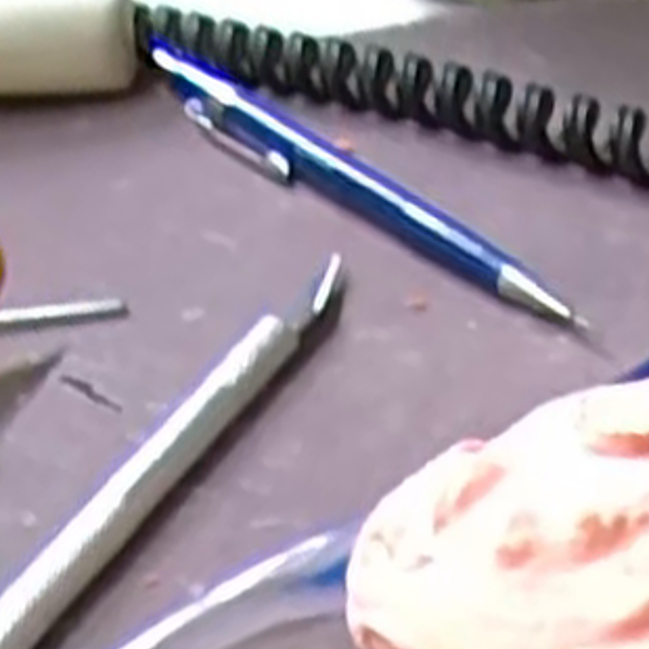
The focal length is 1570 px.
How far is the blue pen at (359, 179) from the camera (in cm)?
31.5
